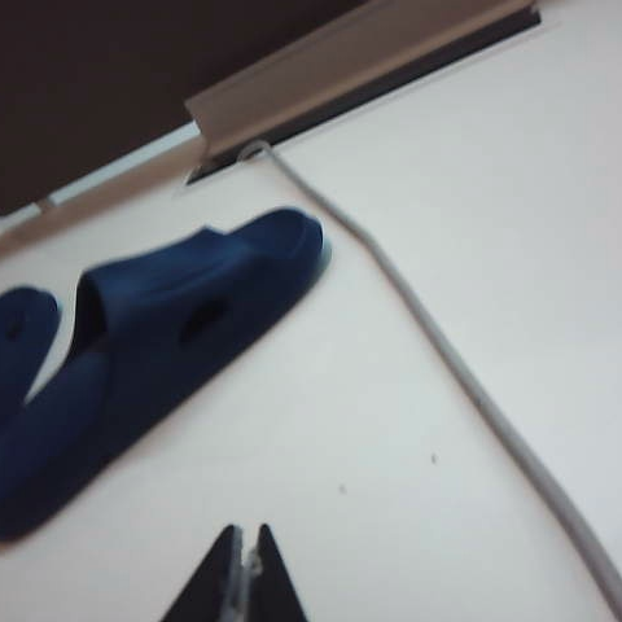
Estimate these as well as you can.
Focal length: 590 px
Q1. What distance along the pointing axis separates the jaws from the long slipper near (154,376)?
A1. approx. 8.2 inches

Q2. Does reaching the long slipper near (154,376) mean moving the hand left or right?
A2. left

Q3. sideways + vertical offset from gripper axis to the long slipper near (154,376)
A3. left: 3.2 inches / down: 5.2 inches

